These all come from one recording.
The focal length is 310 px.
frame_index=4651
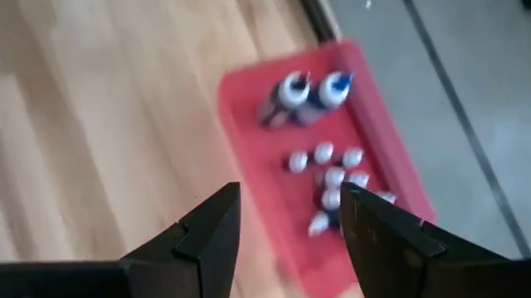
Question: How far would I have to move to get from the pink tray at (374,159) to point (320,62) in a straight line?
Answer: ~14.8 centimetres

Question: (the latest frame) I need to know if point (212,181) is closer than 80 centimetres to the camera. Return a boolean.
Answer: true

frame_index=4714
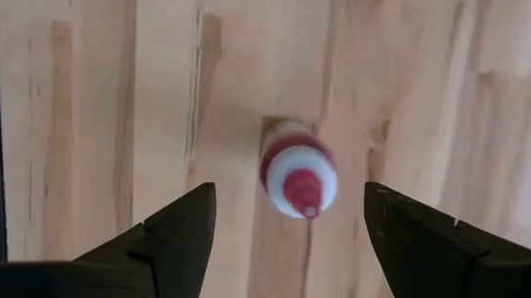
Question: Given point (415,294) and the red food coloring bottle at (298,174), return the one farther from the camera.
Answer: the red food coloring bottle at (298,174)

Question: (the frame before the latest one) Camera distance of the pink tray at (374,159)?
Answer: ~41.9 centimetres

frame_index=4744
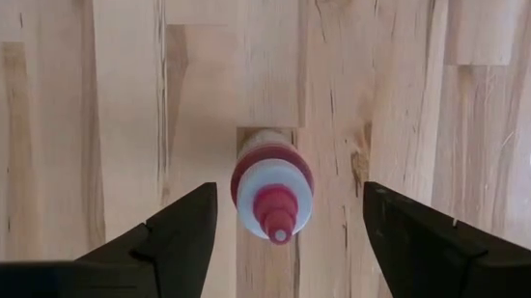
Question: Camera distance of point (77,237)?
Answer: ~20.5 centimetres

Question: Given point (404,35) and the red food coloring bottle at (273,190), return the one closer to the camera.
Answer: the red food coloring bottle at (273,190)

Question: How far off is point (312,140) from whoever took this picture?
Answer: ~20.1 centimetres

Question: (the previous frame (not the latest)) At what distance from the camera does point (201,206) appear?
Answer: ~8.8 centimetres

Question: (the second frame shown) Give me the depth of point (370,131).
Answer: ~21.1 centimetres

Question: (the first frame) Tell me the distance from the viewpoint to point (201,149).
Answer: ~36.4 centimetres

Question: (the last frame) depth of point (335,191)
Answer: ~20.5 centimetres

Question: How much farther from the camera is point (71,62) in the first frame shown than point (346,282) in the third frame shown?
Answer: 12.2 centimetres

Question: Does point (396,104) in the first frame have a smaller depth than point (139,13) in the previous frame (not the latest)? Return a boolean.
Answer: false

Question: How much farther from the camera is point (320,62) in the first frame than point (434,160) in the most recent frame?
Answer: 20.2 centimetres

